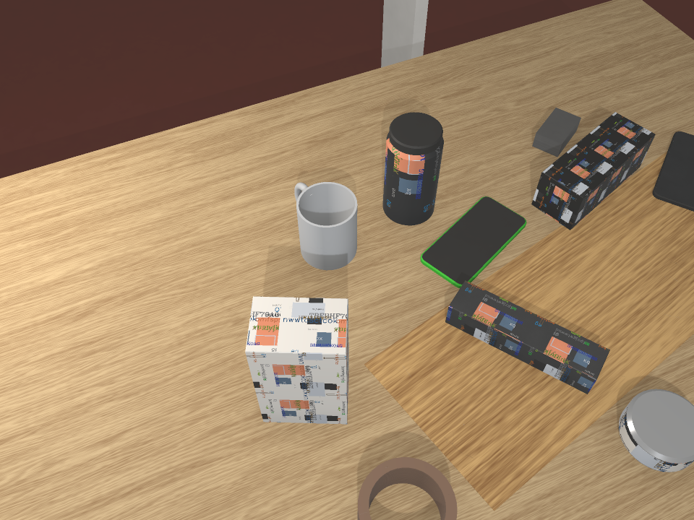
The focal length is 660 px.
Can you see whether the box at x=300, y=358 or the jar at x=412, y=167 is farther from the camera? the jar
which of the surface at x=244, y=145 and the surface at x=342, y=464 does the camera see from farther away the surface at x=244, y=145
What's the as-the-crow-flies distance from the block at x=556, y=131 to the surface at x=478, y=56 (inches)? approximately 9.6 inches
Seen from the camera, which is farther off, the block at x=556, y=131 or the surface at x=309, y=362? the block at x=556, y=131
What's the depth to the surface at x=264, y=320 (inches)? approximately 25.5 inches
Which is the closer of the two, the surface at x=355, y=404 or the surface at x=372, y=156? the surface at x=355, y=404
